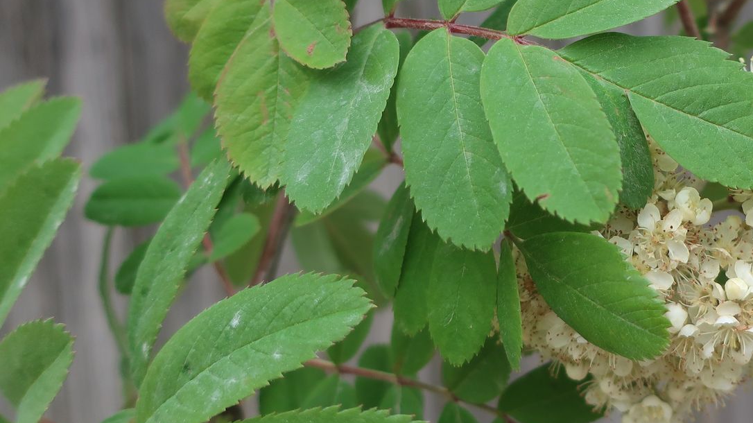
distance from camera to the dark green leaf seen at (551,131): 19 cm
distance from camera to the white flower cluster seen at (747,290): 21 cm
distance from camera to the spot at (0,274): 23 cm
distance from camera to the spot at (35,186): 23 cm
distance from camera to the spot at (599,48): 21 cm
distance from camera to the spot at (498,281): 21 cm
